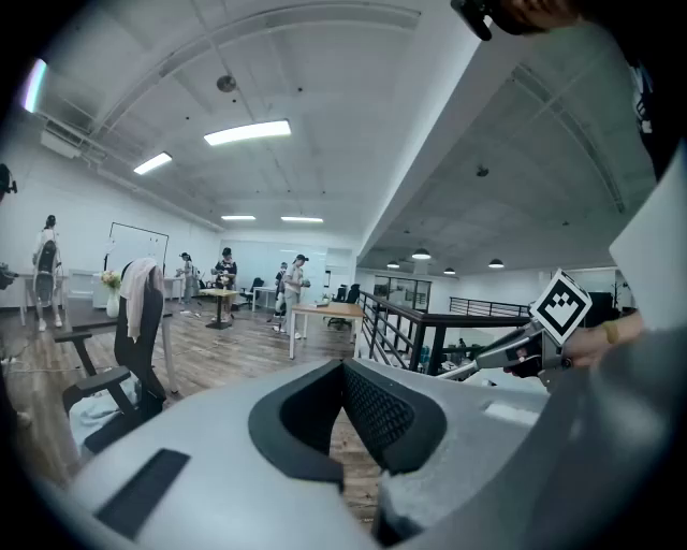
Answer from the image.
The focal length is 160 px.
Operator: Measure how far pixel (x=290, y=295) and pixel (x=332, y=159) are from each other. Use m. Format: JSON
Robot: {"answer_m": 3.03}
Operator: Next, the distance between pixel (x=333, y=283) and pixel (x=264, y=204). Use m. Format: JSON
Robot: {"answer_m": 3.76}
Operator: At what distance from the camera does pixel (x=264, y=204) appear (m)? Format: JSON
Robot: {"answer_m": 5.12}
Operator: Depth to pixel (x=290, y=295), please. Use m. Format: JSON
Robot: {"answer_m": 3.15}
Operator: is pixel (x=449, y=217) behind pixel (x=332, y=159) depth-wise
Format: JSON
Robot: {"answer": true}
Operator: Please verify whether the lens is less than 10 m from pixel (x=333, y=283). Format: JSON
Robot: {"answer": true}
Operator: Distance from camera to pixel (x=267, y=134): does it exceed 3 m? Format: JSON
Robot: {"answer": false}
